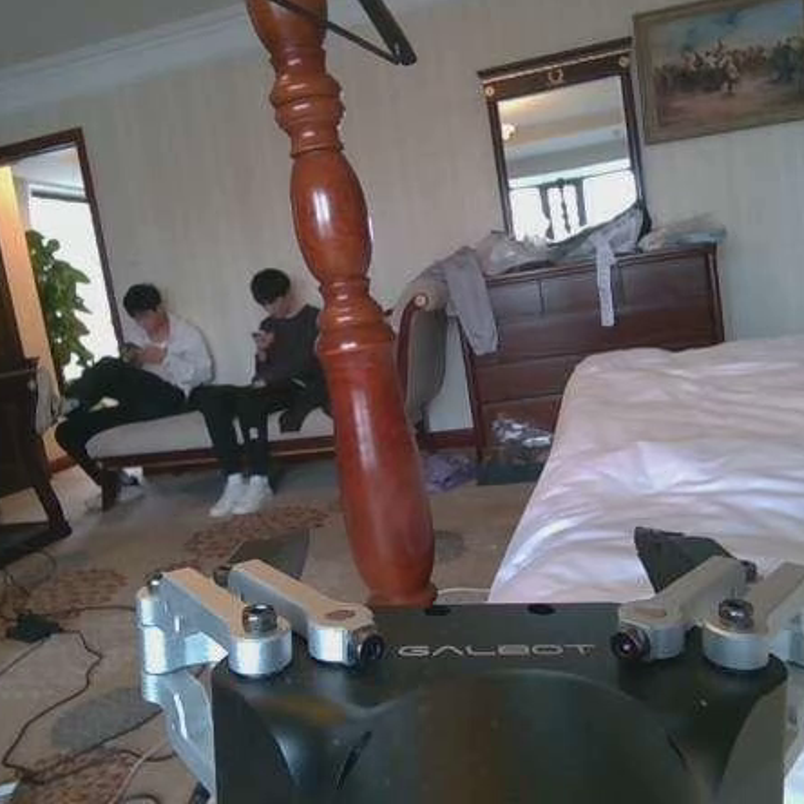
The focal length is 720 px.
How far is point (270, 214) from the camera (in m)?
4.000
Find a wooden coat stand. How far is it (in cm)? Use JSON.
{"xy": [382, 486], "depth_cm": 76.1}
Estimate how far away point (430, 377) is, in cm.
353.4
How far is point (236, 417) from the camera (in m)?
3.330
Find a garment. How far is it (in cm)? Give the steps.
Location: (145, 397)
Opposite edges: (63, 450), (153, 374)
Size in the image = √((153 − 63)² + (450 − 374)²) = 118 px
Actual size ≈ 57.9 cm
Depth = focal length × actual size ÷ size in the image = 720 × 57.9 ÷ 118 = 353.3 cm
